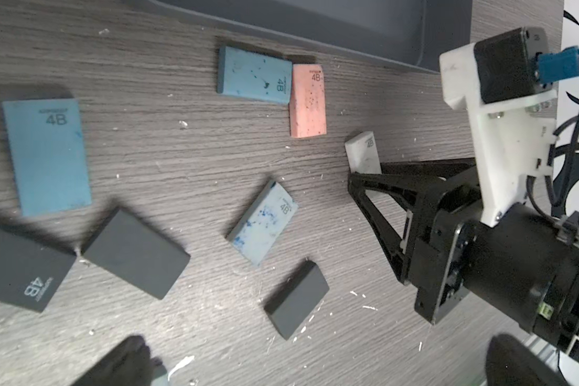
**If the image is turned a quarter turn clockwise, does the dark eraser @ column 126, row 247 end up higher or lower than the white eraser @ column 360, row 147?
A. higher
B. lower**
A.

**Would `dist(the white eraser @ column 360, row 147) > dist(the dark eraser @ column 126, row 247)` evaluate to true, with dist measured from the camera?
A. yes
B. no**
A.

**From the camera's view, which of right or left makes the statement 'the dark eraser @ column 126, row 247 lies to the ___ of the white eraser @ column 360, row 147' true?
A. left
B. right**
A.

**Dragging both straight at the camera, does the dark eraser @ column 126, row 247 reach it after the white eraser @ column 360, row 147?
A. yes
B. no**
B.

